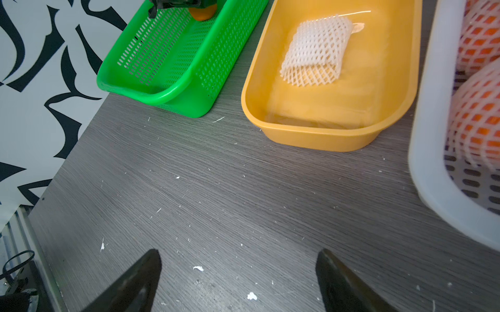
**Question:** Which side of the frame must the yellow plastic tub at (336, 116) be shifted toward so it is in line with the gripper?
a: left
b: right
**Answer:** a

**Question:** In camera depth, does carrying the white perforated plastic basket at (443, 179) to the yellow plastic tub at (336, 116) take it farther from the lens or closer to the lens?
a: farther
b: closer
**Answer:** a

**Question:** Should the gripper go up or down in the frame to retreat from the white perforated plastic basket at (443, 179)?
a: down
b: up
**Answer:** a

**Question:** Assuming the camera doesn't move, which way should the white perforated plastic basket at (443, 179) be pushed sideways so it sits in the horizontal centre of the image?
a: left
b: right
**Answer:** a

